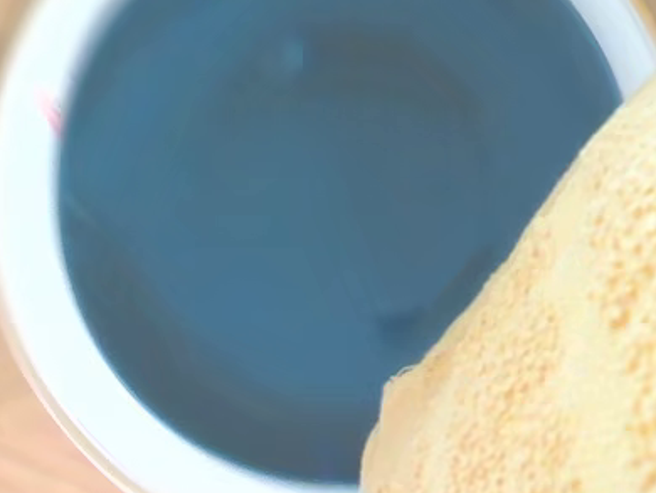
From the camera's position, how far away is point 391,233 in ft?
1.26

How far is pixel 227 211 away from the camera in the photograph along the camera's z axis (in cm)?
38.5

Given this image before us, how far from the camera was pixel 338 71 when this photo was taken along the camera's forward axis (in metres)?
0.39

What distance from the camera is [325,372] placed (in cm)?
38.0

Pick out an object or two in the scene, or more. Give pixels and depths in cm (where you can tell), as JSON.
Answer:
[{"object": "yellow cloth", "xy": [640, 374]}, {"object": "larger cream plate", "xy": [26, 239], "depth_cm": 37.1}, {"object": "blue plate", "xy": [320, 170], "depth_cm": 38.5}]

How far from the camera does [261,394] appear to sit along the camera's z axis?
0.38 metres

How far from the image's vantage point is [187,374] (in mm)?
377

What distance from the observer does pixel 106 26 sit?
1.220 feet

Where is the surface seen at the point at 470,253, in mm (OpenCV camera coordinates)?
(54, 2, 381)

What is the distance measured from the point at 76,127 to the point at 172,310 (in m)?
0.08

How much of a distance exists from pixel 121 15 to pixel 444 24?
0.12m

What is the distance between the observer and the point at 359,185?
38.4cm

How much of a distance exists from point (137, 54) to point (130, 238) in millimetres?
70

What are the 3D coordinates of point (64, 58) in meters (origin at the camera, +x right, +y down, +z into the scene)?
(-0.098, -0.070, 0.372)

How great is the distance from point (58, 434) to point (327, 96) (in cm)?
16.3
